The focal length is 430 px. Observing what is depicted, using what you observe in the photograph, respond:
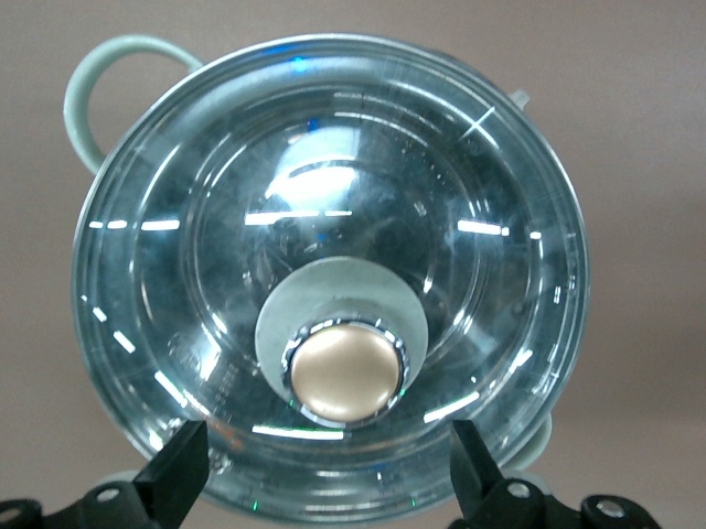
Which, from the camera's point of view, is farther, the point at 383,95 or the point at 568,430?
the point at 568,430

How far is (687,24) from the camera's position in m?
0.308

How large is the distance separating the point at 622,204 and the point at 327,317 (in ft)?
0.993

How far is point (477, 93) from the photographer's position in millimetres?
190

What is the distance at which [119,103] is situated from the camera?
0.980 ft

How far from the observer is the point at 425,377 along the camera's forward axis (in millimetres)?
256

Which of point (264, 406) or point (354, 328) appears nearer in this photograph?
point (354, 328)

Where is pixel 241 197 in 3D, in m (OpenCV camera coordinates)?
(-0.061, -0.038, 0.224)

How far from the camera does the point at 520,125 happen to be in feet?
0.639

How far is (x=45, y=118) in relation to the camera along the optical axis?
0.978ft

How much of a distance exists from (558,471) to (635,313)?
169mm

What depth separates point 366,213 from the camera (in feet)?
0.781

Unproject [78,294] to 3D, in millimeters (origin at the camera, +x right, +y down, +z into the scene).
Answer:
(-126, 12, 193)

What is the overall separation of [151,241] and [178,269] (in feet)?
0.069

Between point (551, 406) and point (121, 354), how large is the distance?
0.739ft

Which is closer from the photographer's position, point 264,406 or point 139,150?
point 139,150

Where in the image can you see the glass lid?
[331,254]

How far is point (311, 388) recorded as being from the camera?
0.484 ft
